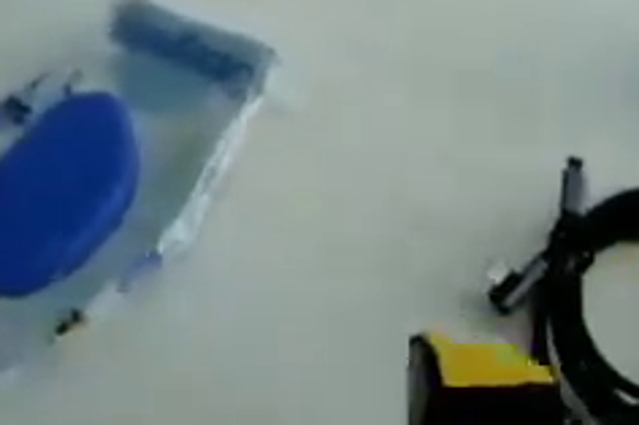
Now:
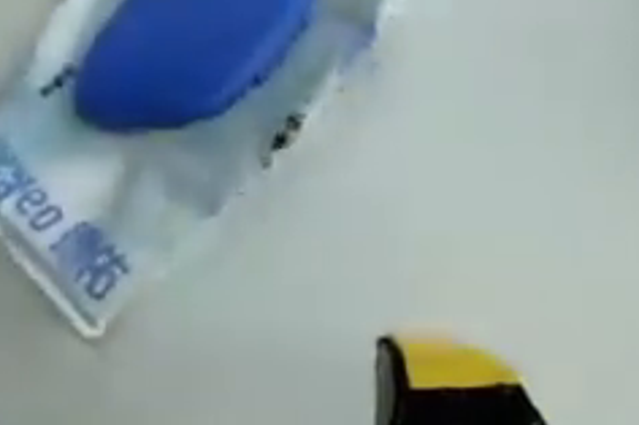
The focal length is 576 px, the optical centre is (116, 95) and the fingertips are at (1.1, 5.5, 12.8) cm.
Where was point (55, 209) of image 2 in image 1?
out of view
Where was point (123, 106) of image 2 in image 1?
out of view
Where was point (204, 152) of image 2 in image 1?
[10, 322]
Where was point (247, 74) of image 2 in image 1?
[59, 264]
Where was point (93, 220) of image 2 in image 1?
out of view
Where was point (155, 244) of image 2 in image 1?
out of view
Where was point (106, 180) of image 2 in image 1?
out of view
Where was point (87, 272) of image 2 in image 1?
out of view
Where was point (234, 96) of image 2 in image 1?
[43, 281]
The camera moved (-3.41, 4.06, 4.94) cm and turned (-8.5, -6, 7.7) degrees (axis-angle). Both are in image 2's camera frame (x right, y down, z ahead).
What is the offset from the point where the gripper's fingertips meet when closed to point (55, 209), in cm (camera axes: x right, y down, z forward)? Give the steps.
In image 1: out of view, so can't triangulate
Estimated depth ≈ 18.2 cm
Right of the camera = (x - centre x) * depth / focal length = (55 - 116) * 18.2 / 576 = -1.9 cm
Down from the camera = (y - centre y) * depth / focal length = (209 - 95) * 18.2 / 576 = 3.6 cm
From the fingertips = (right, down, depth) - fingertips = (-1.9, 3.6, 18.2) - (1.1, 5.5, 12.8) = (-3.0, -1.9, 5.4) cm
Between the fingers? no
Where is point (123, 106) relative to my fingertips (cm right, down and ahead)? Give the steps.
In image 1: out of view, so can't triangulate
Estimated depth ≈ 19.5 cm
Right of the camera = (x - centre x) * depth / focal length = (123 - 116) * 19.5 / 576 = 0.2 cm
Down from the camera = (y - centre y) * depth / focal length = (106 - 95) * 19.5 / 576 = 0.4 cm
From the fingertips = (right, down, depth) - fingertips = (0.2, 0.4, 19.5) - (1.1, 5.5, 12.8) = (-0.9, -5.1, 6.7) cm
Between the fingers? no
